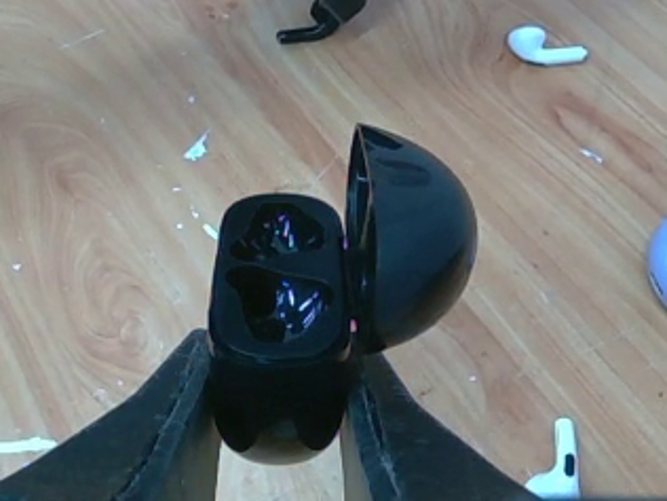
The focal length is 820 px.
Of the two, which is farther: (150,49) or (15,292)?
(150,49)

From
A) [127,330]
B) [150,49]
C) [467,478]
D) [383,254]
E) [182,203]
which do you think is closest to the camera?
[467,478]

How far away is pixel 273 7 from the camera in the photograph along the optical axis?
38.4 cm

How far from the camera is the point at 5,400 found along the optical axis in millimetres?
295

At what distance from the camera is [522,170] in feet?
1.059

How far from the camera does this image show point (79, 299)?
31.3 centimetres

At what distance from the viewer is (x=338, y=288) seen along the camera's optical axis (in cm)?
12.2

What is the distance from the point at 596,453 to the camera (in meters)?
0.265

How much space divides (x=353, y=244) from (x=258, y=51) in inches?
10.30

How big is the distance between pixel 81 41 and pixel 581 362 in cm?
26.7

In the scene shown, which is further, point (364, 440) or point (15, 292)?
point (15, 292)

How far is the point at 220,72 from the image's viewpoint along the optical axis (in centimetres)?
36.6

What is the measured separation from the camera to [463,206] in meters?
0.120

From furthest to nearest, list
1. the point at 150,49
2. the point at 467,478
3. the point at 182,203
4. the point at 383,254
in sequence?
the point at 150,49 > the point at 182,203 > the point at 383,254 > the point at 467,478

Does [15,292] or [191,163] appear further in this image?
[191,163]

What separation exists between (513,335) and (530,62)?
12.7 cm

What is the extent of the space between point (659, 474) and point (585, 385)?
0.035m

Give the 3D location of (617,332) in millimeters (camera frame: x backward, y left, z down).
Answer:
(-285, -98, 28)

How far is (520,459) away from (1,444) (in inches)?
7.01

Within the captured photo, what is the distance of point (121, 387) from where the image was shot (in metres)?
0.293

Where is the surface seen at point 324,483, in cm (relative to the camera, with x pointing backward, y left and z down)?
(-26.8, 0.3, 7.6)

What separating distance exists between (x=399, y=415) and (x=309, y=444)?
0.085 feet

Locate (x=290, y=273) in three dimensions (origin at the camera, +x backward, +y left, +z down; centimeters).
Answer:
(-12.4, 0.7, 0.4)
